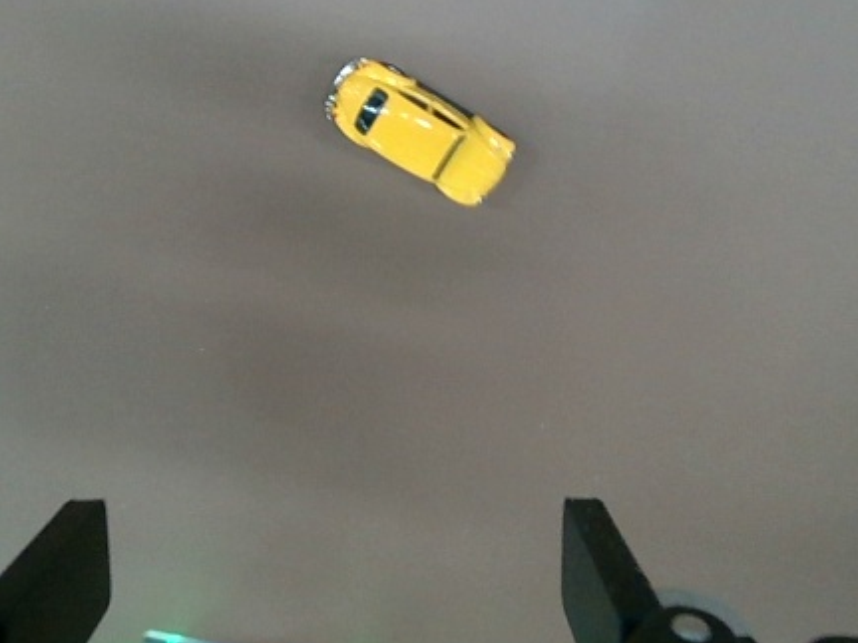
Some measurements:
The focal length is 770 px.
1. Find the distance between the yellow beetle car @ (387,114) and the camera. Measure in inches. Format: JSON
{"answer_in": 16.4}
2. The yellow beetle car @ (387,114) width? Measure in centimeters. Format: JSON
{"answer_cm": 4.5}
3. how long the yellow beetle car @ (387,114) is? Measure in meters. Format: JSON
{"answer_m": 0.107}
